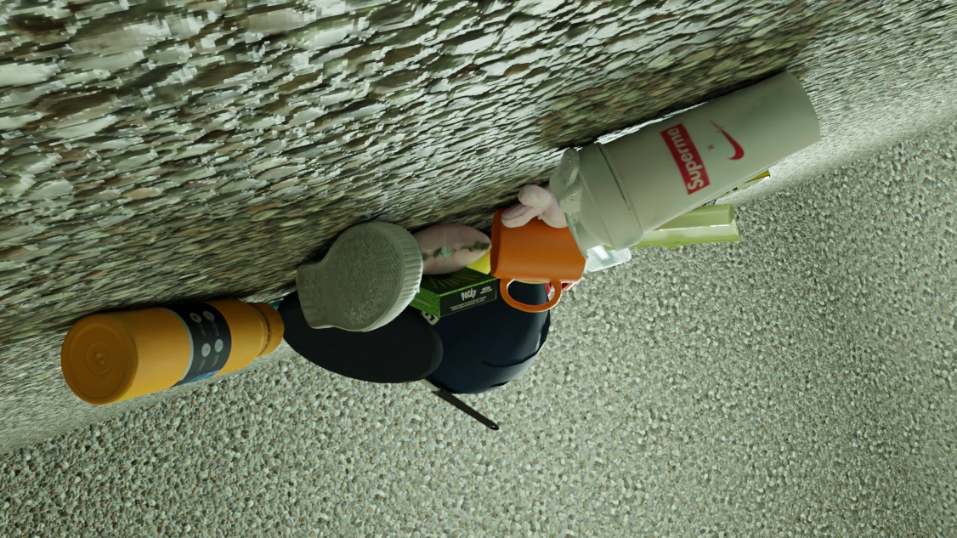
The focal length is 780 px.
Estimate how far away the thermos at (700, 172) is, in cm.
66.4
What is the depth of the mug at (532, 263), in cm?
86.6
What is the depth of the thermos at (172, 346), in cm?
75.0
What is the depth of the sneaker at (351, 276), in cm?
72.3
